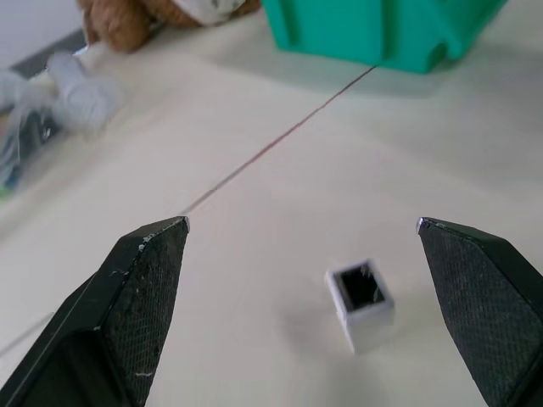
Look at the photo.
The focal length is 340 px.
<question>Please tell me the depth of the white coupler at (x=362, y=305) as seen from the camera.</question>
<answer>4.9 in</answer>
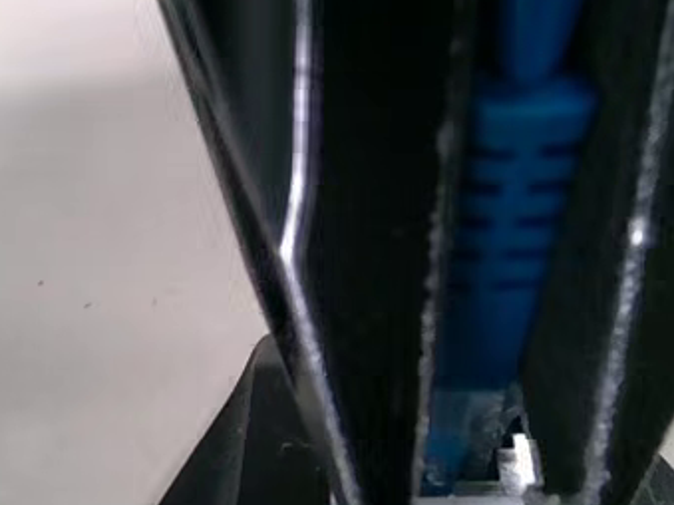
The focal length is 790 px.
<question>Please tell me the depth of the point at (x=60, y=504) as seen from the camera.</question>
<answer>3.7 in</answer>
